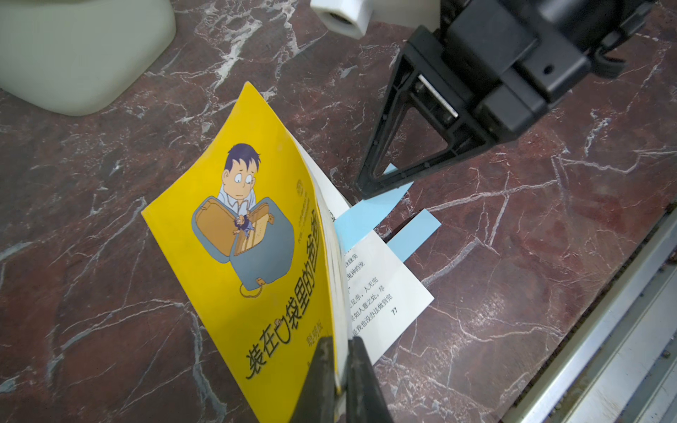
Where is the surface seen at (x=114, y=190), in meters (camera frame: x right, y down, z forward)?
(-0.215, -0.019, 0.229)

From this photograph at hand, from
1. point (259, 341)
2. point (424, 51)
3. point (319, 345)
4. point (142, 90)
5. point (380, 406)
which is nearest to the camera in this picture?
point (380, 406)

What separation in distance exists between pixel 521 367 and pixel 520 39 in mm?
203

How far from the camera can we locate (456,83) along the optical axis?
4.57 inches

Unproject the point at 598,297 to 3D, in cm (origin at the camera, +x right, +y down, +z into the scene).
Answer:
(21.1, 6.5, 19.3)

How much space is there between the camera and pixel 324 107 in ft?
0.849

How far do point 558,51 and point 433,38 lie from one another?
0.054 metres

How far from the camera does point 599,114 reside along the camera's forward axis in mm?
252

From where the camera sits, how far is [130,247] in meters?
0.210

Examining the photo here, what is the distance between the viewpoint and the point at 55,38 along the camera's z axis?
7.88 inches

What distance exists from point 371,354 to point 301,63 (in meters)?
0.290

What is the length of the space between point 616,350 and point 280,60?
39.8 centimetres

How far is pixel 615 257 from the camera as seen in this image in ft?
0.666

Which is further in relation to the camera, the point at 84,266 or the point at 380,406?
the point at 84,266

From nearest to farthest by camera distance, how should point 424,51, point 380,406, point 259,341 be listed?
point 380,406, point 424,51, point 259,341

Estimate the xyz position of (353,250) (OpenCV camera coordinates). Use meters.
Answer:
(0.013, 0.031, 0.202)

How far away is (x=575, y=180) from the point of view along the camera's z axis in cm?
22.7

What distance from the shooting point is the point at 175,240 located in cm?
20.7

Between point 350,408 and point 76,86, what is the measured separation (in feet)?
1.136

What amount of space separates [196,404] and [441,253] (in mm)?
217

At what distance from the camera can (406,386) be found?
0.573 feet

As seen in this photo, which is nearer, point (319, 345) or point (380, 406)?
point (380, 406)

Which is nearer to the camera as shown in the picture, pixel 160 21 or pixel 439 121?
pixel 439 121
